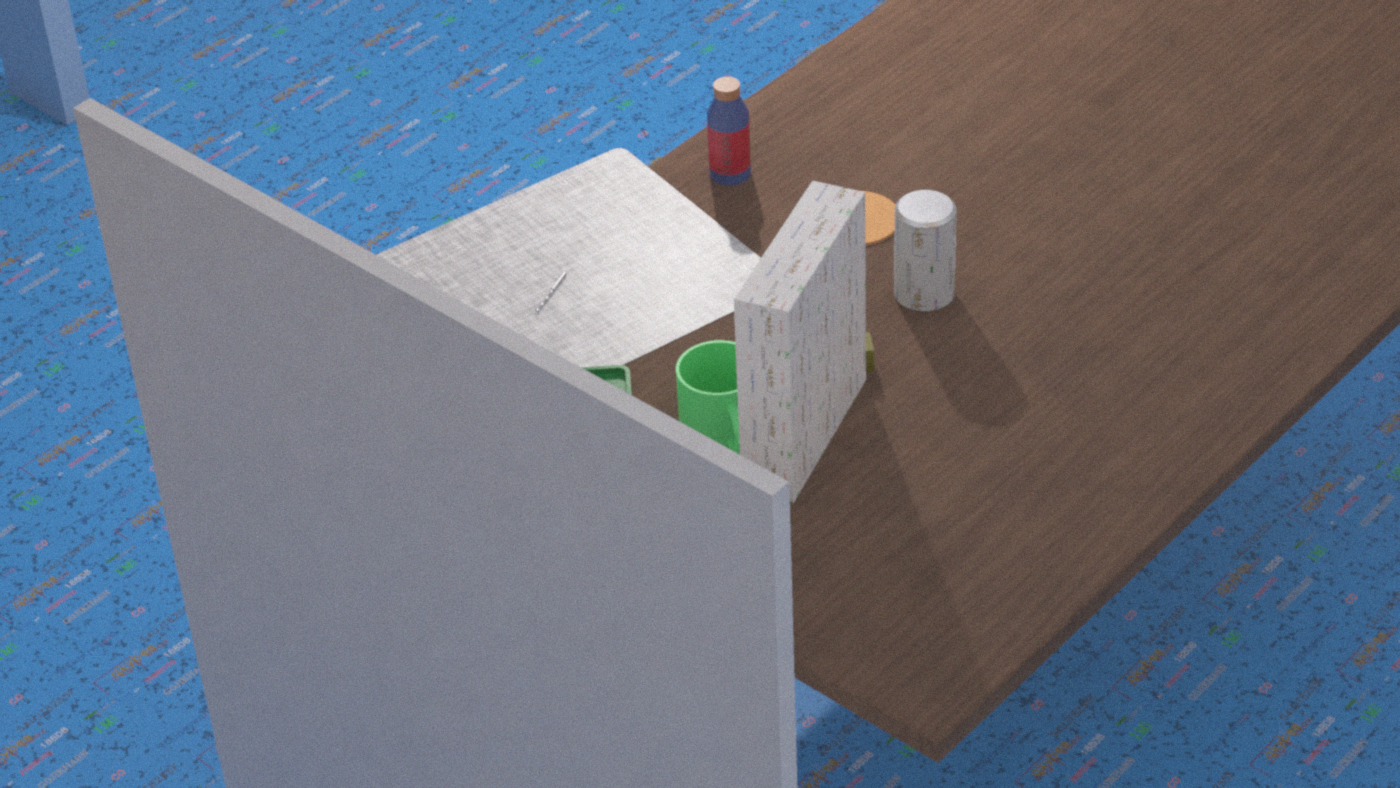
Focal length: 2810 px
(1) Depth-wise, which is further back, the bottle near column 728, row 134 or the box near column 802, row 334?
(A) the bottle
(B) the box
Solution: A
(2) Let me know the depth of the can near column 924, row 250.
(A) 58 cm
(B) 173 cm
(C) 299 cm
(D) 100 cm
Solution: C
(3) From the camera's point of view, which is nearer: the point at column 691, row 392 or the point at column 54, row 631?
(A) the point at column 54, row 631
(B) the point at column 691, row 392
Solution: B
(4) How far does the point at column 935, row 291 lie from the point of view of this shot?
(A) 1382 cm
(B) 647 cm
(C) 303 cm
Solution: C
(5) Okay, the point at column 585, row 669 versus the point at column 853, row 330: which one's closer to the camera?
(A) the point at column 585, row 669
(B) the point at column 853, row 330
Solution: A
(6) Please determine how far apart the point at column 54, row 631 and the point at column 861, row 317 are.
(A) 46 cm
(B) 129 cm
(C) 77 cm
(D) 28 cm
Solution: B
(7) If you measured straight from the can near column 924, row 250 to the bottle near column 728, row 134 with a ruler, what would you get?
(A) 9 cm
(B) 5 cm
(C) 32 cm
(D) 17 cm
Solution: C
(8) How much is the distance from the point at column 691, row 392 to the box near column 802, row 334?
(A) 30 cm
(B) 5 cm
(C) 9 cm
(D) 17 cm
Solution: D
